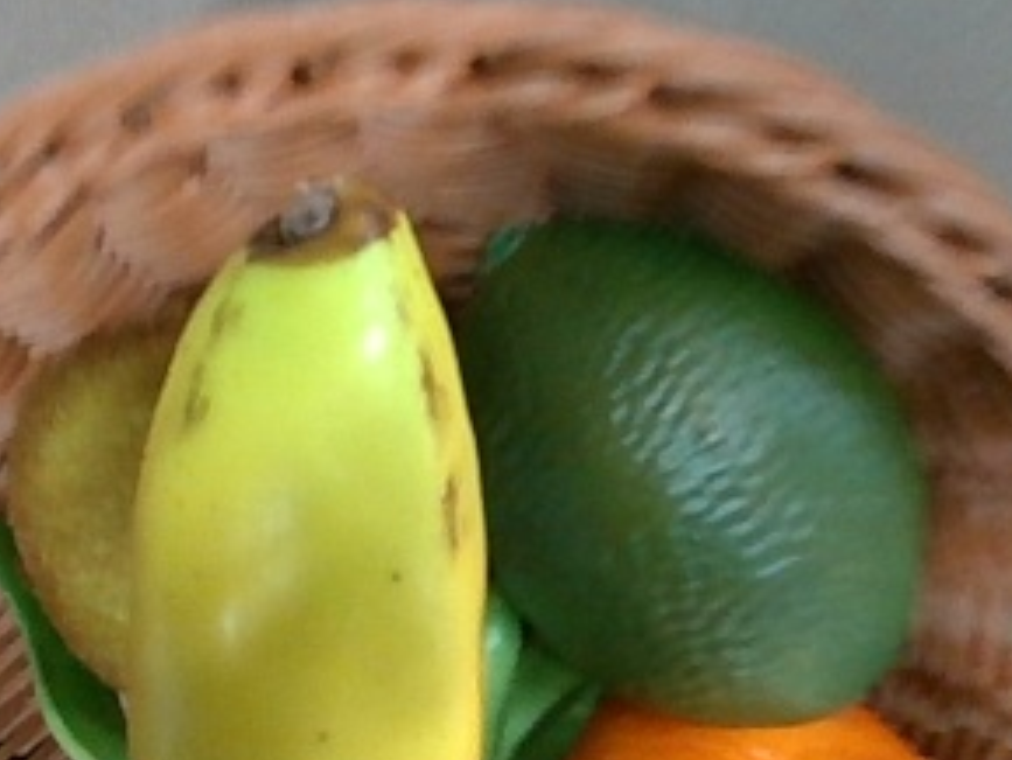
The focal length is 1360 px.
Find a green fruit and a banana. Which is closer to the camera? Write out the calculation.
Green fruit: at (709, 495), depth ≈ 18.2 cm
Banana: at (309, 520), depth ≈ 12.4 cm
Depths: 12.4 < 18.2
Closer: banana
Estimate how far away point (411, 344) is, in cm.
12.6
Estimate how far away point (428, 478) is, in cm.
12.8
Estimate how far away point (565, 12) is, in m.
0.178
